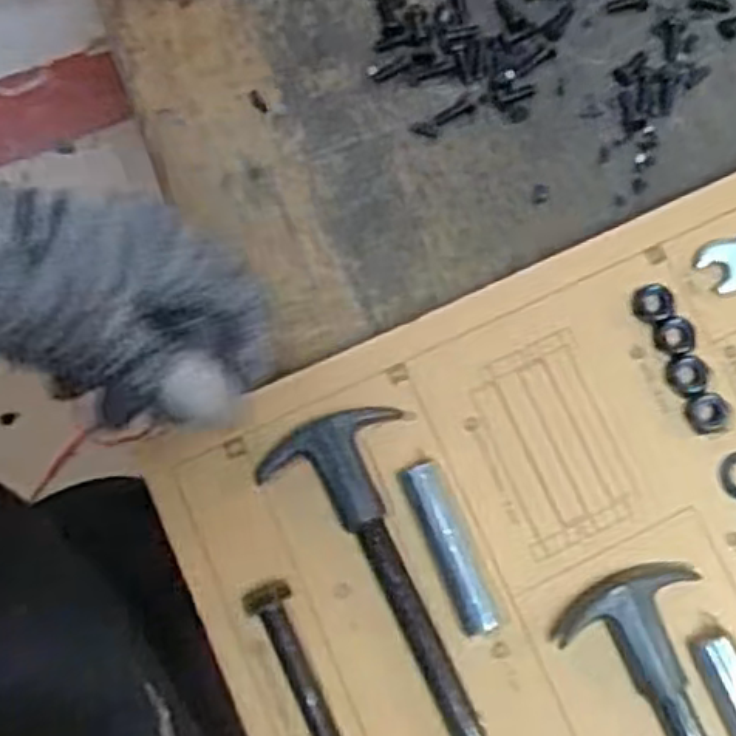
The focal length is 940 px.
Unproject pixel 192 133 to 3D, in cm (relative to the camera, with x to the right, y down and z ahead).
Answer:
(-7.6, -10.9, 45.2)

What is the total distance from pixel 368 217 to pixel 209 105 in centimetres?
9.4

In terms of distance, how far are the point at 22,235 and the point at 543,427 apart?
0.639 ft

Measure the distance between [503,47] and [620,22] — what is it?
2.31 inches

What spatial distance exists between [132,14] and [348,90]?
110 mm

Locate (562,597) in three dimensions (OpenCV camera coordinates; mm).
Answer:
(74, 86, 350)

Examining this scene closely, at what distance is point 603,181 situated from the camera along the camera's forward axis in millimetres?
416

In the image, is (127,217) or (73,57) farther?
(73,57)

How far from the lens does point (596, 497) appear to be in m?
0.358

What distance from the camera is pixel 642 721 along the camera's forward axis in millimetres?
335

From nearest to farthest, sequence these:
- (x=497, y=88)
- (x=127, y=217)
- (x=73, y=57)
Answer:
(x=127, y=217) → (x=497, y=88) → (x=73, y=57)

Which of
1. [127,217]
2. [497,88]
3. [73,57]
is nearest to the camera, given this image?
[127,217]

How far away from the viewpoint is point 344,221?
435mm

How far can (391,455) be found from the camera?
0.371m

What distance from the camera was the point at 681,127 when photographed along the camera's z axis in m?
0.413

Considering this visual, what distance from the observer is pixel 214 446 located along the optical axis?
38.4 cm

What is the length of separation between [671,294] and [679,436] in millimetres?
57

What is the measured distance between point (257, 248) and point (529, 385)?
0.468ft

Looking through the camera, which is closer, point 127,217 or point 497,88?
point 127,217

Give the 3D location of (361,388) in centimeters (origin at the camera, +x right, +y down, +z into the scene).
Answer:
(0.0, 0.7, 37.7)

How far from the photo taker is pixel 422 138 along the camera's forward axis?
17.24 inches

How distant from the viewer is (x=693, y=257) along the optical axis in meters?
0.366
